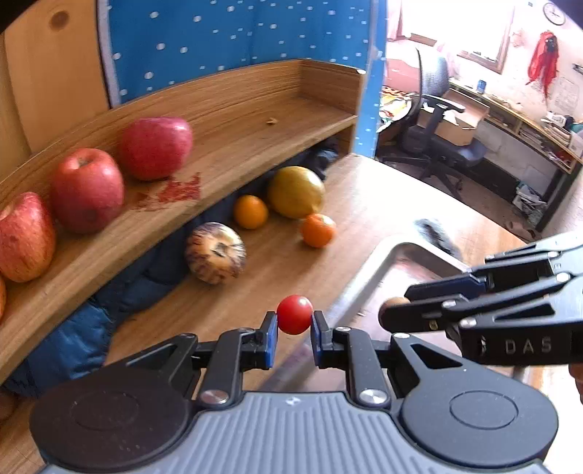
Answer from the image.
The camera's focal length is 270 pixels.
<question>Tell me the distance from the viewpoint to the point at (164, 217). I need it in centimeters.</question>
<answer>19.4</answer>
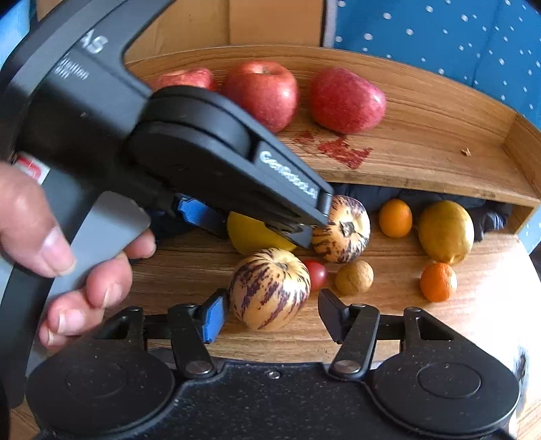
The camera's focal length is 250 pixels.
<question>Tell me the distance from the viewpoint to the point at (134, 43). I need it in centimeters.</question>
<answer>18.9</answer>
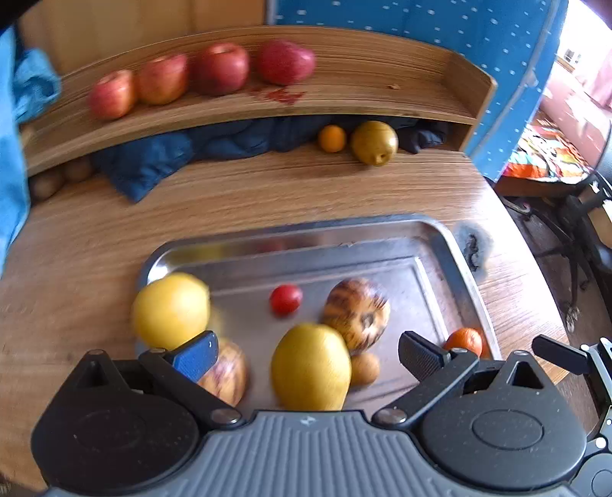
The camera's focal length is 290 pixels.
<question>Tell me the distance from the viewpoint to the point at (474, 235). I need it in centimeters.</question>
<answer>29.8</answer>
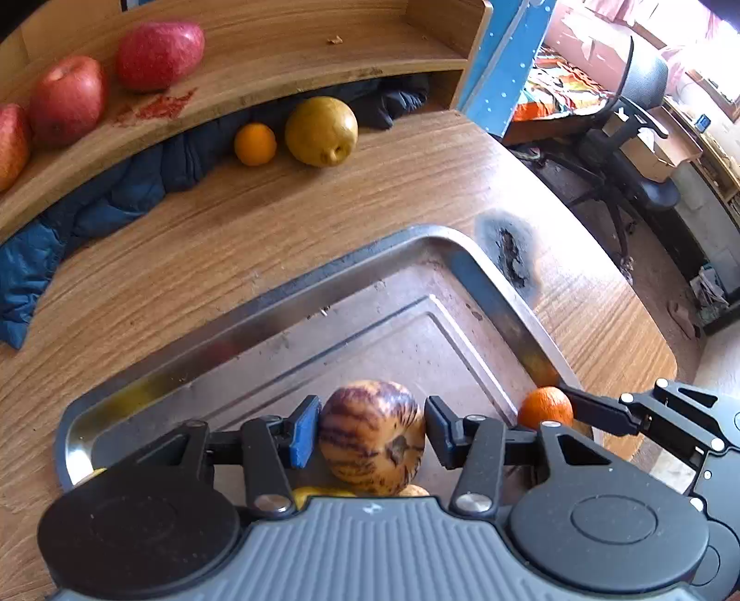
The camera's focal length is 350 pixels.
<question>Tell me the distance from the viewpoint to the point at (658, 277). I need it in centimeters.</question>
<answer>138.1</answer>
